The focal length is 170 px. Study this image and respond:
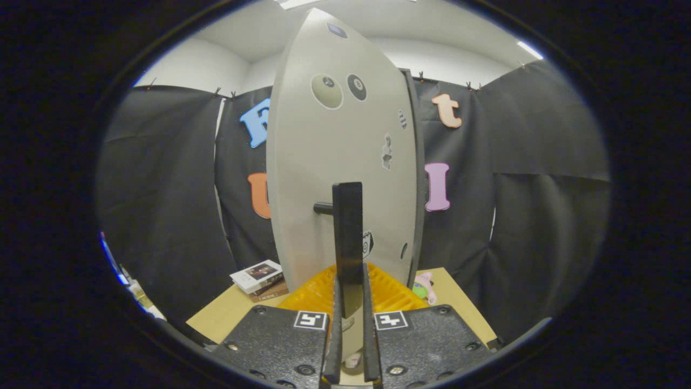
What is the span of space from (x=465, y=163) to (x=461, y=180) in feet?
0.151

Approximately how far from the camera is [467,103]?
0.956ft

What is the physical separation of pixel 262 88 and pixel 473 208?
665mm

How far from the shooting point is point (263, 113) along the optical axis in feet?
1.178

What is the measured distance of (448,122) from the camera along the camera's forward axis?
12.64 inches

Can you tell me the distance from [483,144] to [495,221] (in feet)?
0.719

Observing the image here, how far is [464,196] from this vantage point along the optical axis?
342 mm

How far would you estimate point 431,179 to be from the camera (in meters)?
0.357

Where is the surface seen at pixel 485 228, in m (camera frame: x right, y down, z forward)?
(0.341, 0.092, 0.332)

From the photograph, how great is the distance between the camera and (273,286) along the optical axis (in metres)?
0.256

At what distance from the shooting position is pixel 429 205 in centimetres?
36.5

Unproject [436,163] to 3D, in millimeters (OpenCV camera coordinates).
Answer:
(191, -84, 348)

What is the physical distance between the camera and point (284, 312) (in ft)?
0.198

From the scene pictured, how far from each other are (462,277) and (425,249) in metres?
0.174

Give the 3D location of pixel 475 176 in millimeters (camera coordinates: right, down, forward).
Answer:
(292, -54, 327)

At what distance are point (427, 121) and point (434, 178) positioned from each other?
0.150 metres

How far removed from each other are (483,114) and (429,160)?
0.219 m

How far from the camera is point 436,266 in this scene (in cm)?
37.8
